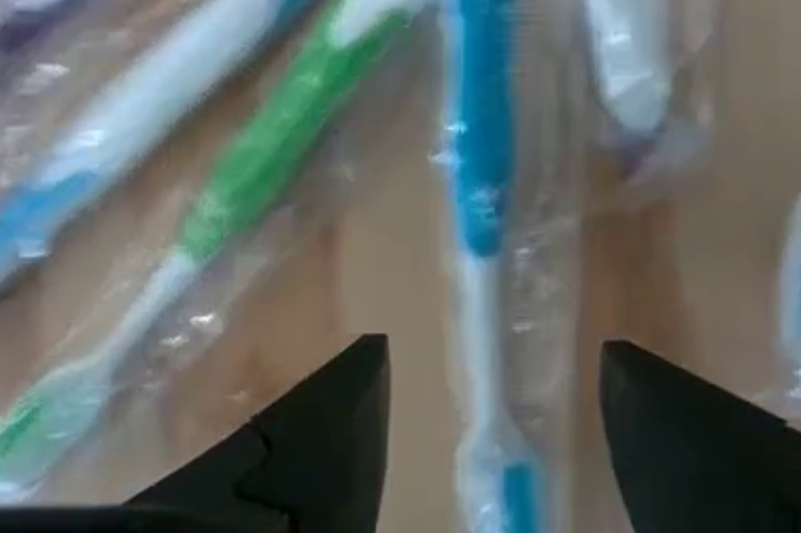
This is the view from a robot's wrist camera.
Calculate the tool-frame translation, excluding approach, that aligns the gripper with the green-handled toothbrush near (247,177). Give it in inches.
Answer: Left by 1.8 in / up by 0.9 in
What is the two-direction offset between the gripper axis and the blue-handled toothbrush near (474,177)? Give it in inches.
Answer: Left by 0.1 in / up by 1.0 in
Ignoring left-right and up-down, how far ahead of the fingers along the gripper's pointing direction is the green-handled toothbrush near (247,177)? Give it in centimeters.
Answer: 2.9 cm
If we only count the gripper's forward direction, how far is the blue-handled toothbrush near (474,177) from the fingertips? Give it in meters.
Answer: 0.020 m
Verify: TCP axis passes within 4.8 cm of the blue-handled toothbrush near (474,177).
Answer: Yes
